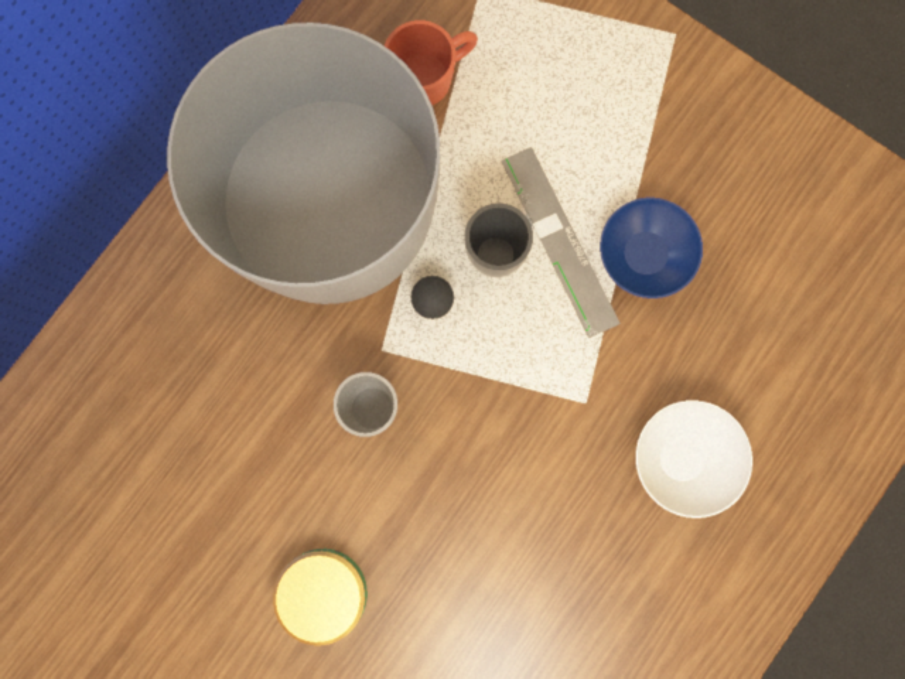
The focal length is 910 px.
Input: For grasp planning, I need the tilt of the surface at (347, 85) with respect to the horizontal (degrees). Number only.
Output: 84
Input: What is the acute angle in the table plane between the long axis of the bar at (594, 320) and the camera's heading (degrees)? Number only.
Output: 21
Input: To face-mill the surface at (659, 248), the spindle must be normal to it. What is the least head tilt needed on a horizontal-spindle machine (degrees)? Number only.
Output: 88
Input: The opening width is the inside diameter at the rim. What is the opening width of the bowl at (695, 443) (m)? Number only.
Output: 0.10
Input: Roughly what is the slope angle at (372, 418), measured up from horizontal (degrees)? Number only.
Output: 0
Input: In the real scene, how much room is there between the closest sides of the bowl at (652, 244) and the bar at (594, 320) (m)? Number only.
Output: 0.02
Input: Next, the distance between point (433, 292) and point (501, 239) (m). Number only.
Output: 0.10
